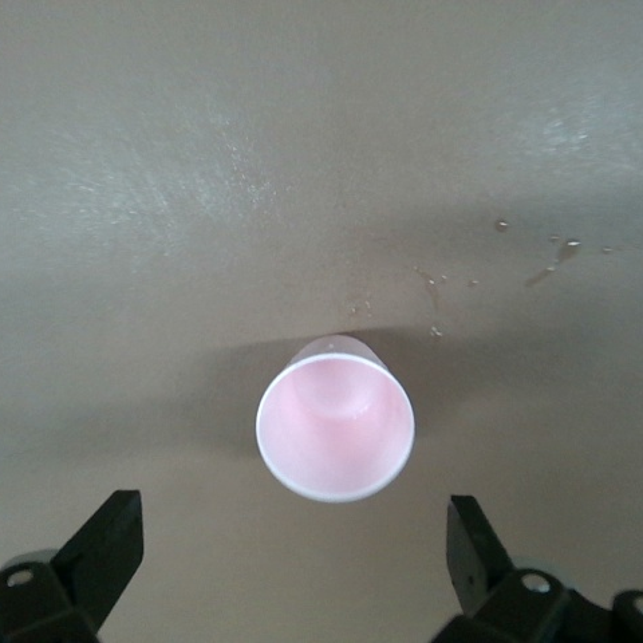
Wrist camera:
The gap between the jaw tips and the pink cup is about 17.3 cm.
